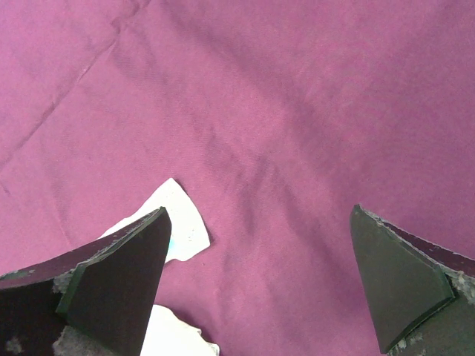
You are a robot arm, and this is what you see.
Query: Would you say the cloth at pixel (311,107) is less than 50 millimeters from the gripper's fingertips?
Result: No
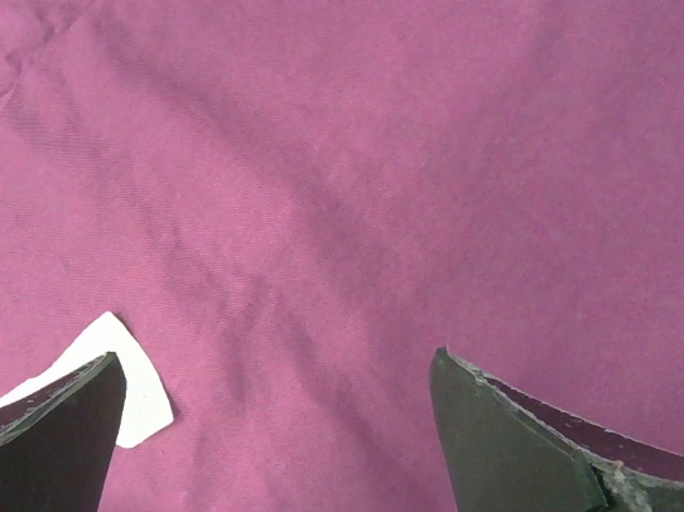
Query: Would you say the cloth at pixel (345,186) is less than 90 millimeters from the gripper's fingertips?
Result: No
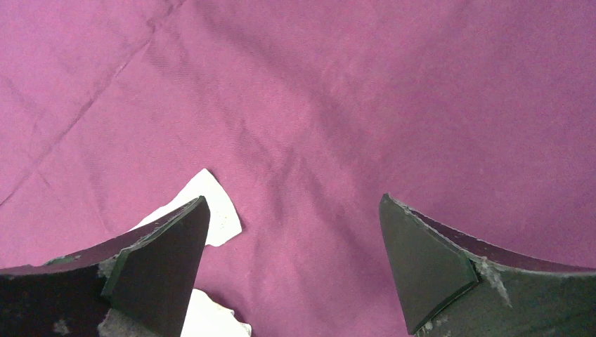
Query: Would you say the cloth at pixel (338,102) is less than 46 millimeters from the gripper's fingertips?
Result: No
